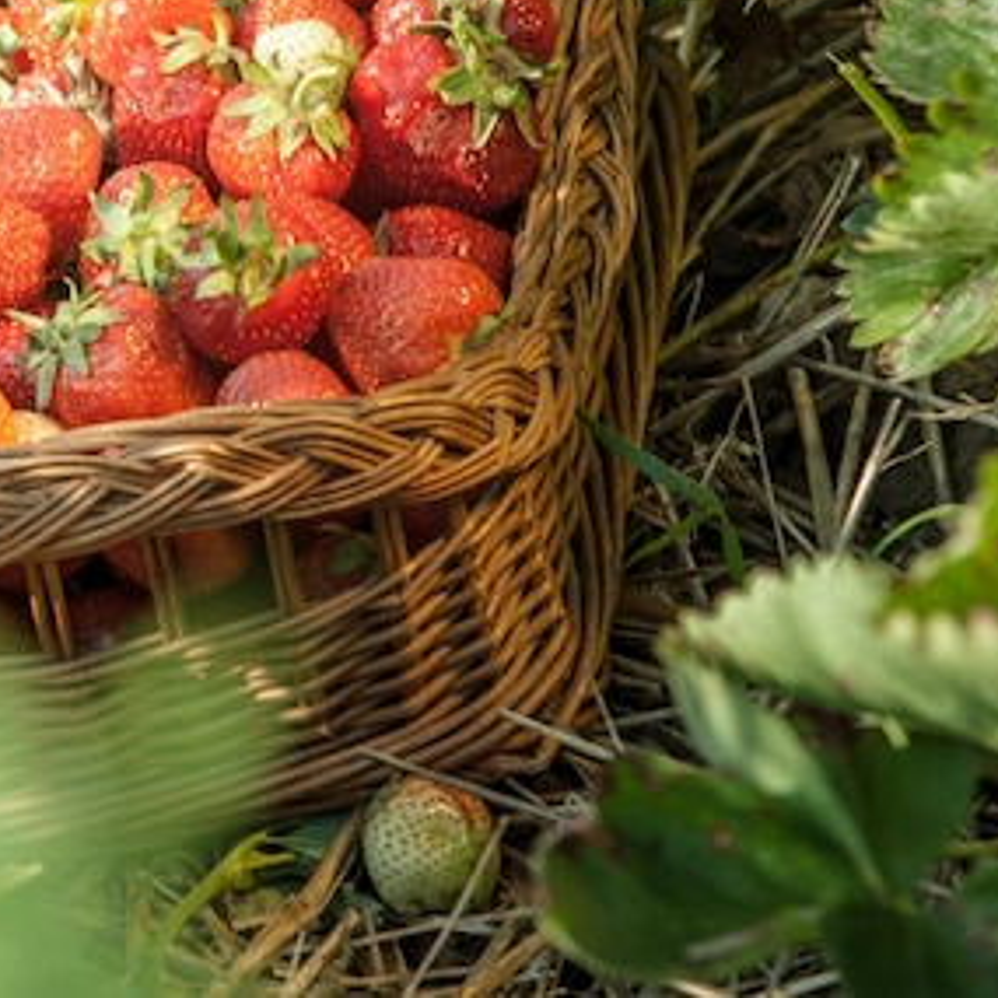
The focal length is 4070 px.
What's the distance between the unripe white strawberry at <428, 849> and the ripe red strawberry at <442, 124>?
A: 10.1 centimetres
B: 14.8 centimetres
B
Could you work out the distance between point <915, 474> and the wicker basket at <306, 463>?
A: 8.5 centimetres
B: 16.0 centimetres
C: 30.2 centimetres
B
So how far is point <169, 698> from point <530, 555>?
A: 4.6 centimetres
B: 8.0 centimetres
B
Is the camera more than 100 centimetres away from the unripe white strawberry at <428, 849>?
A: No
B: Yes
A
Point <530, 555> is how far from the camera?
A: 157.5 centimetres
B: 81.6 centimetres
B
